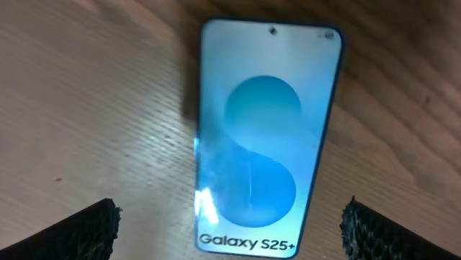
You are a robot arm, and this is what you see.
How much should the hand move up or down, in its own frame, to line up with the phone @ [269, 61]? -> 0.051 meters up
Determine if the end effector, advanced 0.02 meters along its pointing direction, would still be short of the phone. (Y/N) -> Y
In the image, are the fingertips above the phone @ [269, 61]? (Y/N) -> N
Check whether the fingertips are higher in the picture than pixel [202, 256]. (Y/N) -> Y
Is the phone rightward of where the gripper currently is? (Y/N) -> Y
